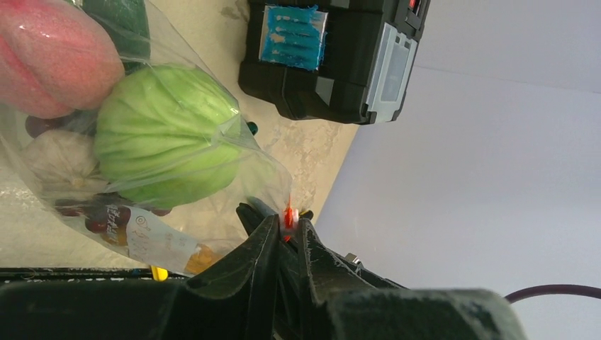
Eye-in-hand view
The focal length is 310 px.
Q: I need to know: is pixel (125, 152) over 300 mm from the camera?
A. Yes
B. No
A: B.
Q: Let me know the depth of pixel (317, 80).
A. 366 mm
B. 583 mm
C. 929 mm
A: A.
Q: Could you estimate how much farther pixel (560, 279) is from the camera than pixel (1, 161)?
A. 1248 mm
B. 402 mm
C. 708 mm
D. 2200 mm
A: B.
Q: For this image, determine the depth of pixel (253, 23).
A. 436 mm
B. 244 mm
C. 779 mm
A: A.
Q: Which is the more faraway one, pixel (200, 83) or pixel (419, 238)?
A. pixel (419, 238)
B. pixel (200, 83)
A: A.
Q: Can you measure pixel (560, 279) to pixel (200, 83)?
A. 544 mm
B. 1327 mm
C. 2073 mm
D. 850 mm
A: D.
